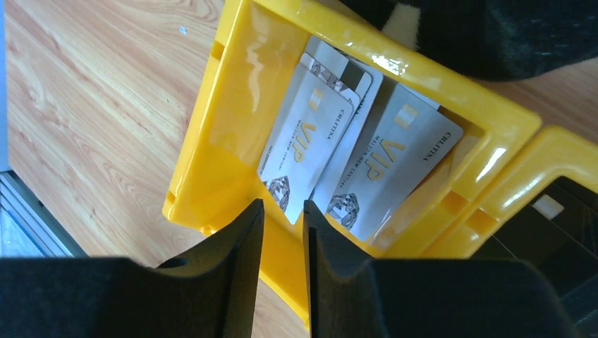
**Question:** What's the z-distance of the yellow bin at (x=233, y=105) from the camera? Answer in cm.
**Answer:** I'd estimate 15.2 centimeters.

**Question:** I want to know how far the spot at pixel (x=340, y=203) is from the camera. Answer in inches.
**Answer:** The depth is 7.1 inches.

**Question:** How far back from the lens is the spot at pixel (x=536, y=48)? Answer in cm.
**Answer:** I'd estimate 10.7 centimeters.

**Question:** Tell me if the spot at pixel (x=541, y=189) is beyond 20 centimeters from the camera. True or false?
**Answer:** False.

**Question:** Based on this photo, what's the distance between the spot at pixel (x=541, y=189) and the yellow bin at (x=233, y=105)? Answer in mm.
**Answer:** Estimated: 127 millimeters.

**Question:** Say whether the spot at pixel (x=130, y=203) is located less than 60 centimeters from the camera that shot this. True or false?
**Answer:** True.

